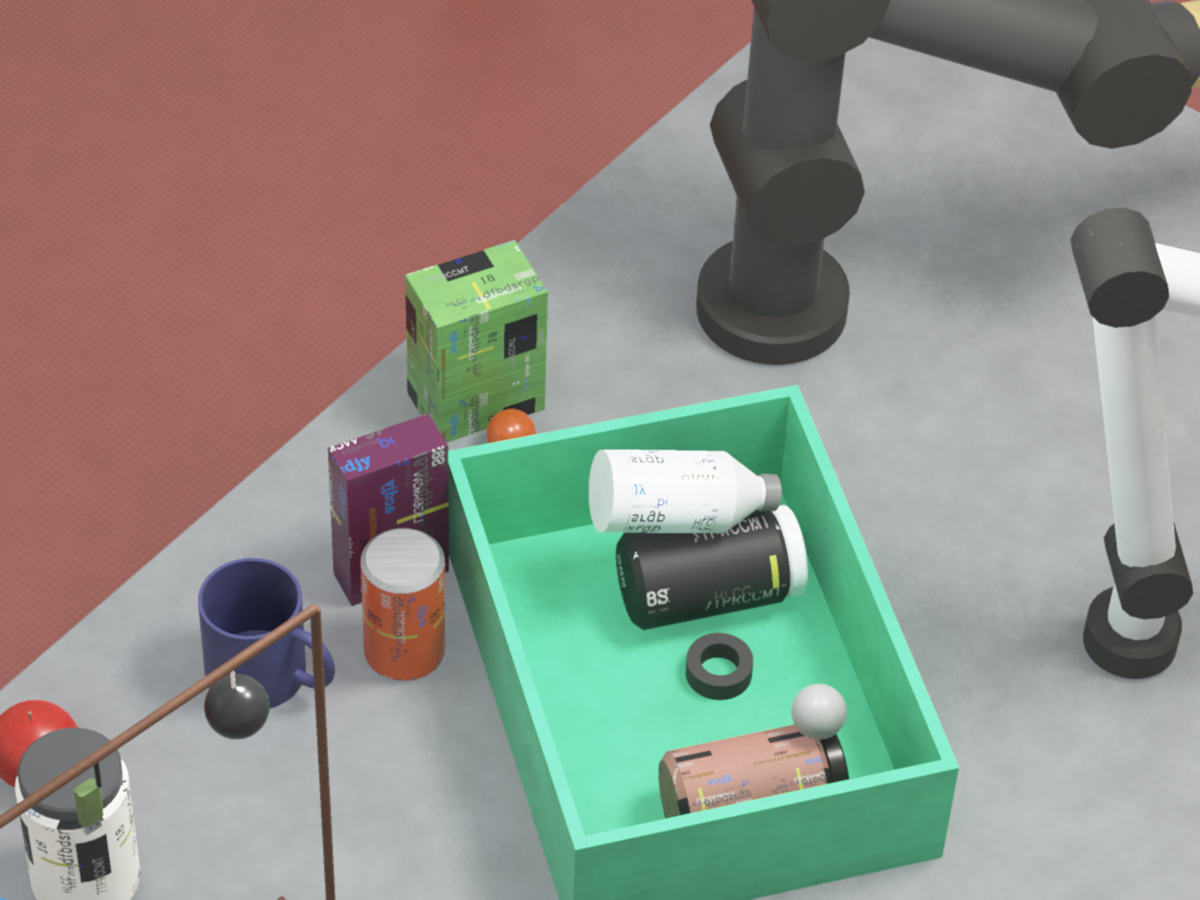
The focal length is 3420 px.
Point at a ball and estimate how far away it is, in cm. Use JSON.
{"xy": [236, 707], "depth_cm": 222.0}
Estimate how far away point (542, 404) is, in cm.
295.8
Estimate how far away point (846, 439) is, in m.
2.953
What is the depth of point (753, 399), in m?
2.819
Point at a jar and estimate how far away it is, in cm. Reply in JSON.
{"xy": [711, 569], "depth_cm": 275.9}
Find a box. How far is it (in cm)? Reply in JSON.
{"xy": [476, 339], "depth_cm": 285.6}
